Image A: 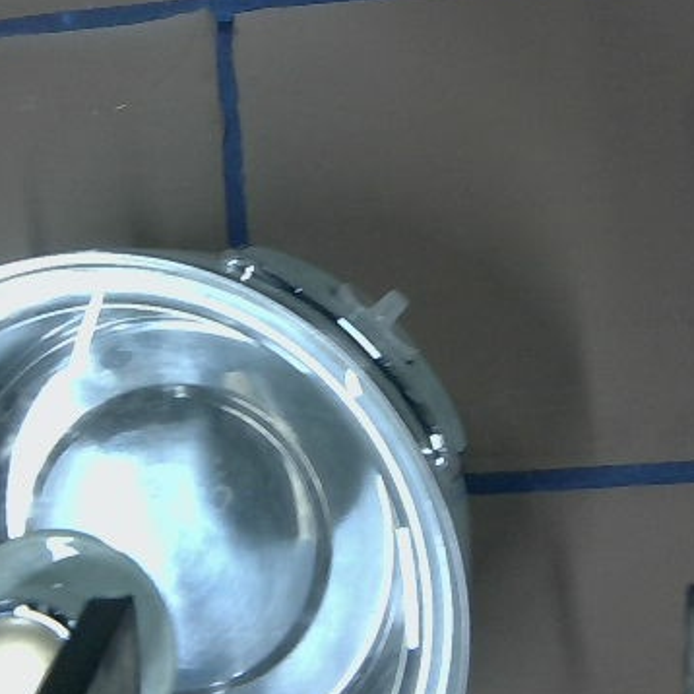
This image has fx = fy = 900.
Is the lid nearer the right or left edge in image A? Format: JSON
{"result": "left"}

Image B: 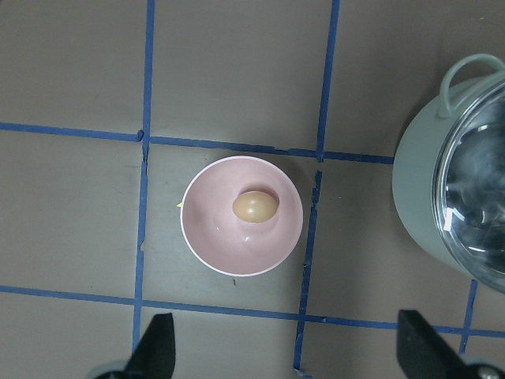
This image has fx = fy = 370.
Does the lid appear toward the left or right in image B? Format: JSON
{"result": "right"}

